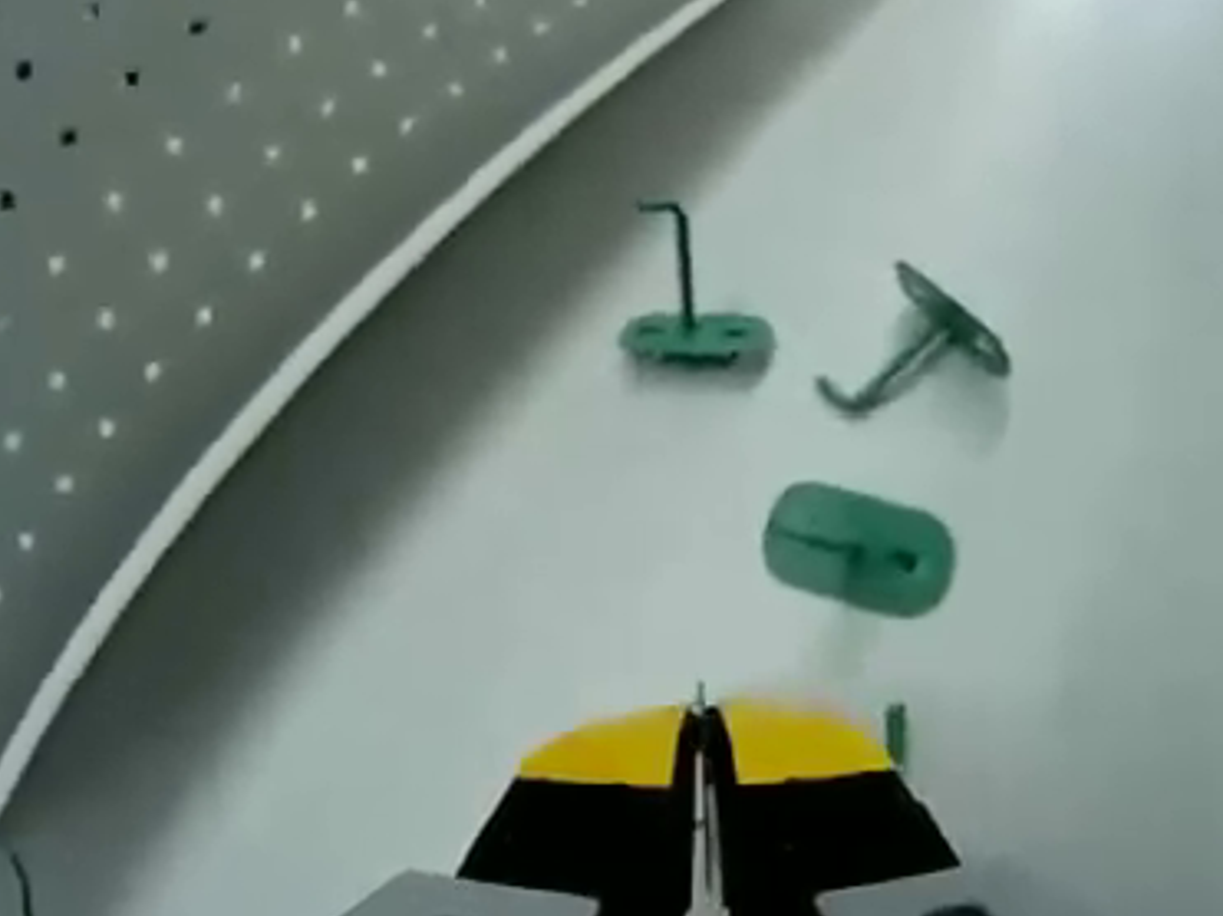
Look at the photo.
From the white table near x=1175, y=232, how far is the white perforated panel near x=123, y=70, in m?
0.342 m

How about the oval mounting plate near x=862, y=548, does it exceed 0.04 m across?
Nope

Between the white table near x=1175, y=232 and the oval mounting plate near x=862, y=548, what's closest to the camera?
The oval mounting plate

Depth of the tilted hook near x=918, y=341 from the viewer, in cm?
19.3 cm

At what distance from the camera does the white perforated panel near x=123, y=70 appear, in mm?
137 mm

